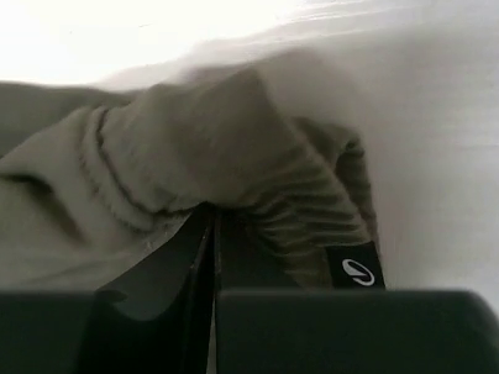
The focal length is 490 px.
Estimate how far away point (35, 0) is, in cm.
14.3
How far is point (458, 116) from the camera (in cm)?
12.5
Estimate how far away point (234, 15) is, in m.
0.128
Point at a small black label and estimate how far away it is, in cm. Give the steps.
Pixel: (356, 267)
Edges: (330, 271), (380, 265)
Span in the image = √((380 − 330)² + (271 − 265)²) = 50 px
True span ≈ 1.4 cm
Depth = focal length × true span / span in the image = 490 × 1.4 / 50 = 13.7 cm
